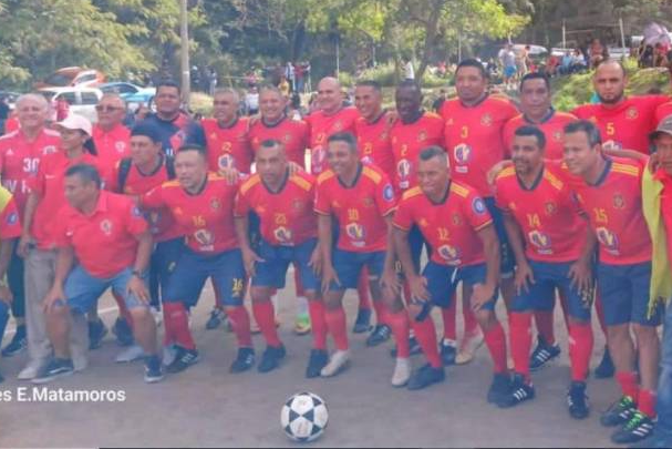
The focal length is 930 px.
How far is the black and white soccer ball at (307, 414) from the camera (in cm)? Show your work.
Edges: (305, 391), (305, 442)
Physical size ≈ 29.7 cm
Size in pixels = 442 - 391 = 51 px
Depth = focal length * physical size / size in pixels = 930 * 29.7 / 51 = 541.6 cm
